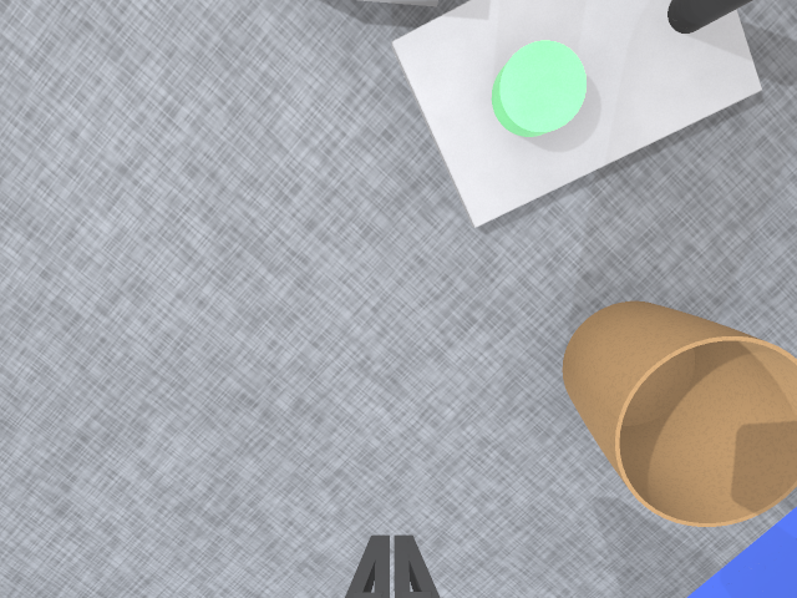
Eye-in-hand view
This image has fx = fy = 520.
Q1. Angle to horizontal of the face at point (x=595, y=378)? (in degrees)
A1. About 87°

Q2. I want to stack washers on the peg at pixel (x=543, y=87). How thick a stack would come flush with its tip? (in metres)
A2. About 0.021 metres

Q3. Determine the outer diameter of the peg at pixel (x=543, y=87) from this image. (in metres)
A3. About 0.038 metres

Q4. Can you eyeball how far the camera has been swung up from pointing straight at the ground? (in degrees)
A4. About 12°

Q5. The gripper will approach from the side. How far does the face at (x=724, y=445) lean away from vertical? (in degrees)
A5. About 3°

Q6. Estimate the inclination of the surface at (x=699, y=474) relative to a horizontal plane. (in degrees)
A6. About 87°

